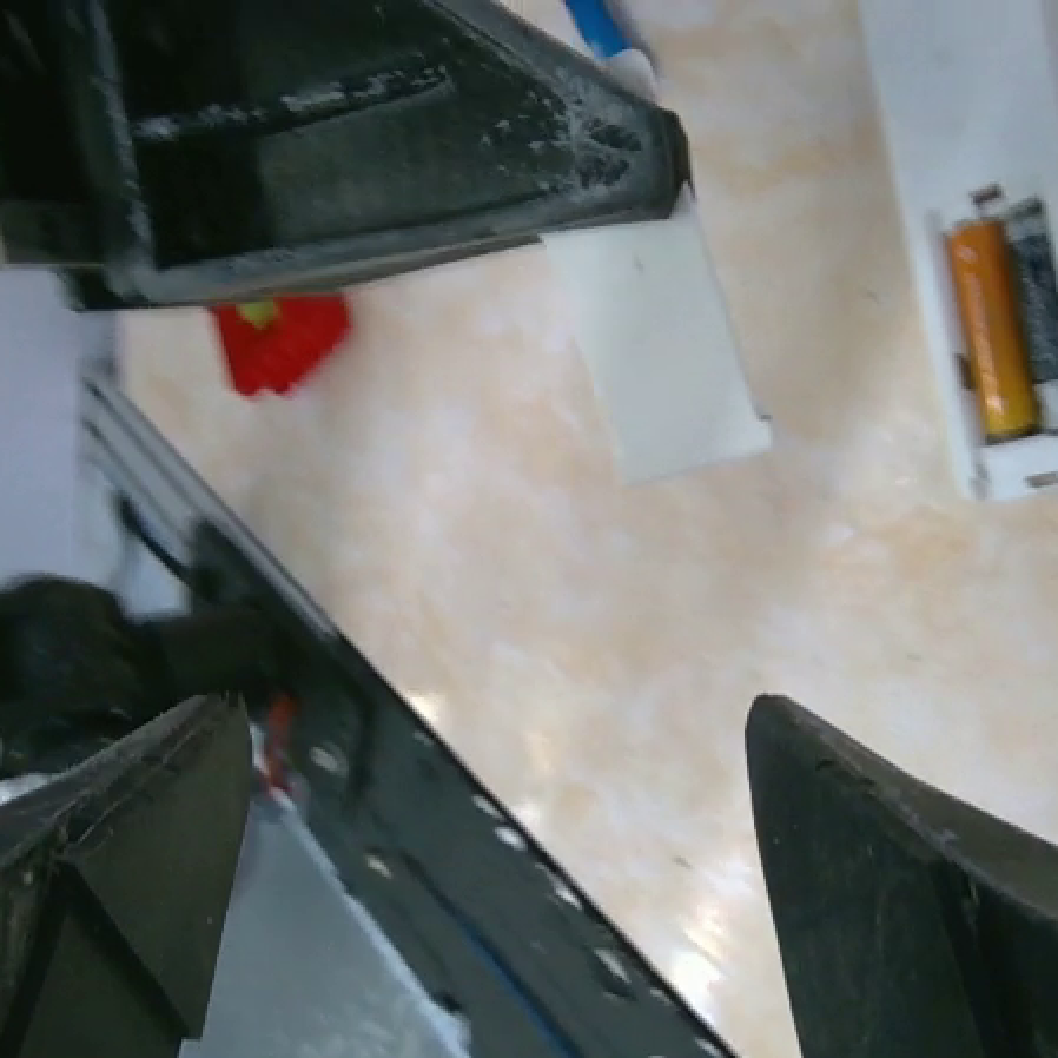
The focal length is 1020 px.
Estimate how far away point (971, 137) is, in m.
0.201
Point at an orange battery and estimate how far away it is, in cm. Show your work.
Location: (979, 253)
Endpoints: (972, 221), (1012, 437)
Apparent size = √((1012 − 972)² + (437 − 221)²) = 220 px
Actual size ≈ 4.4 cm
Distance from the camera = focal length × actual size ÷ apparent size = 1020 × 4.4 ÷ 220 = 20.4 cm
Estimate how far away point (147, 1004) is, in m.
0.106
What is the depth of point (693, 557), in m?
0.303
